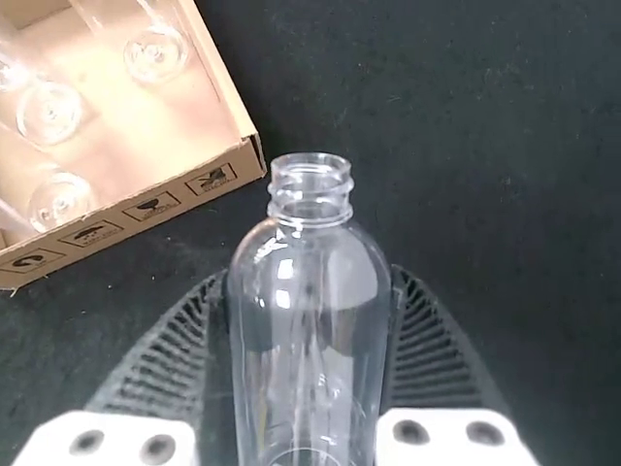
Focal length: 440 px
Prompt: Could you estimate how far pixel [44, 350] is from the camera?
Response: Approx. 230 mm.

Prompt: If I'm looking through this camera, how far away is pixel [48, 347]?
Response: Approx. 230 mm.

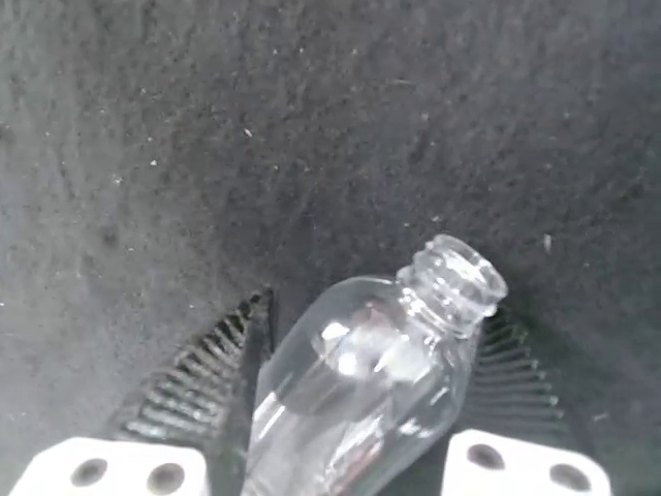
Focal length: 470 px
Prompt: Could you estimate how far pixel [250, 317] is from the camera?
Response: Approx. 116 mm.

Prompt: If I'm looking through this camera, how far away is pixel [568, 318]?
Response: Approx. 113 mm.

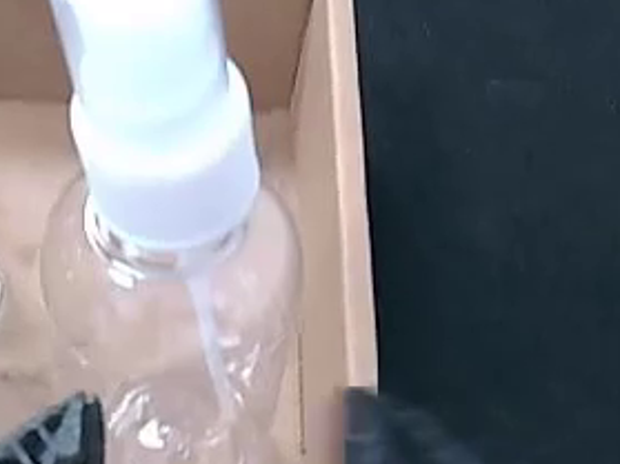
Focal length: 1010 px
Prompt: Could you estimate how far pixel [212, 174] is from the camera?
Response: Approx. 127 mm.

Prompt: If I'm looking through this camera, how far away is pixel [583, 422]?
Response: Approx. 237 mm.

